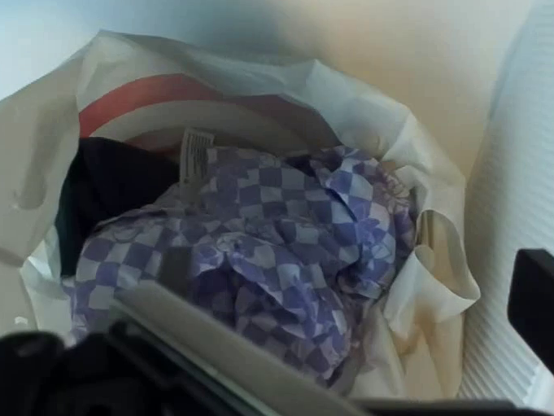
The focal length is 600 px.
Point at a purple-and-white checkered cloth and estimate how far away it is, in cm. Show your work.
Position in the image: (294, 227)
Endpoints: (103, 222), (394, 275)
Size in pixels = √((394 − 103)² + (275 − 222)²) = 296 px
Physical size ≈ 19.0 cm
Depth = focal length × physical size ÷ size in pixels = 600 × 19.0 ÷ 296 = 38.5 cm
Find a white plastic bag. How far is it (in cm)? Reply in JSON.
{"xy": [143, 86], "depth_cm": 41.2}
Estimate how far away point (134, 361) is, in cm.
10.4
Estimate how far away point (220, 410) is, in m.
0.086
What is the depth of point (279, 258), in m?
0.346
